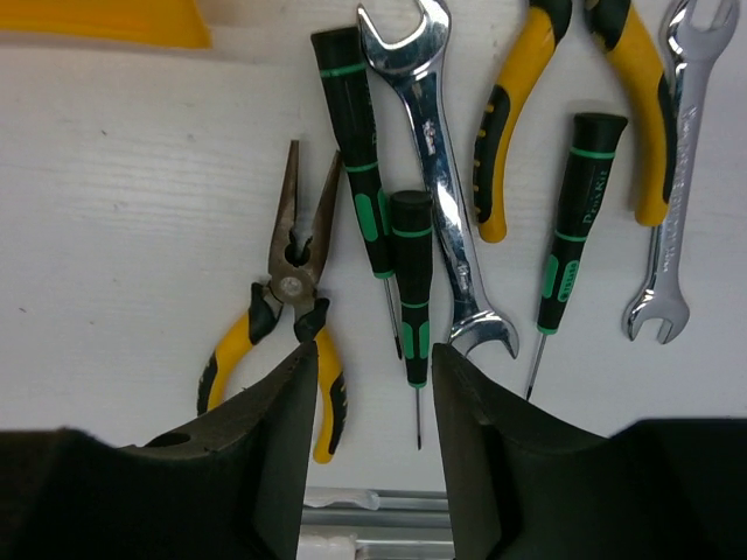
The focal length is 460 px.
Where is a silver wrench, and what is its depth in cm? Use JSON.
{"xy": [693, 47], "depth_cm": 16.6}
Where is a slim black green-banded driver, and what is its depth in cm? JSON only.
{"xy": [598, 131], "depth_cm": 16.7}
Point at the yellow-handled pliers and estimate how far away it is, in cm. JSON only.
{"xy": [297, 265], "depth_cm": 19.6}
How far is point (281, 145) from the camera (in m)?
0.183
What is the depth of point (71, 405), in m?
0.241
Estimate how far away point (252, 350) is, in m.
0.227
